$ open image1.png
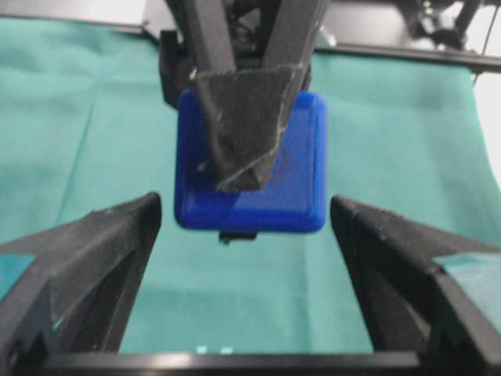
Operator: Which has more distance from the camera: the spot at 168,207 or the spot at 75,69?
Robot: The spot at 75,69.
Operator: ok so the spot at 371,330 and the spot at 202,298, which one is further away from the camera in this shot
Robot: The spot at 202,298.
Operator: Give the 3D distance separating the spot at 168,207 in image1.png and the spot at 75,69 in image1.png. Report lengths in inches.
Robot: 8.9 inches.
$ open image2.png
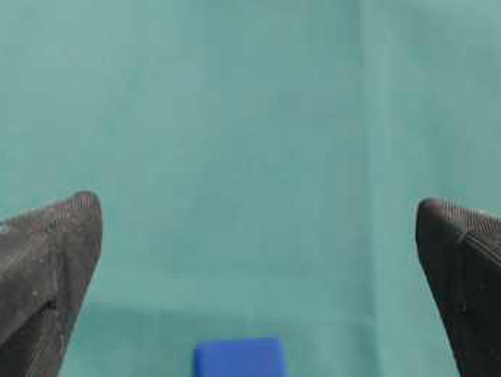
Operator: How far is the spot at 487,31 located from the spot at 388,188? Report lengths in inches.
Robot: 6.0 inches.
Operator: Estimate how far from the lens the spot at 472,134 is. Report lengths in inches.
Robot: 21.5 inches.
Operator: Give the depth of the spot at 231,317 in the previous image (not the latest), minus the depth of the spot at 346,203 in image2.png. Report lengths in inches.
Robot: -3.1 inches.
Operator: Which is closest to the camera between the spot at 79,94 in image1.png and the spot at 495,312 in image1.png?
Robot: The spot at 495,312 in image1.png.
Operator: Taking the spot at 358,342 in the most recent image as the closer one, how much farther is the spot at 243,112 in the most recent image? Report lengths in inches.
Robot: 3.2 inches.
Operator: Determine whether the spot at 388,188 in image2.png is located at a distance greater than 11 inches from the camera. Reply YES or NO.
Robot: YES.
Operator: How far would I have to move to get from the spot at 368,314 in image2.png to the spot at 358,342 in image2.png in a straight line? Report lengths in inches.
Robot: 0.7 inches.
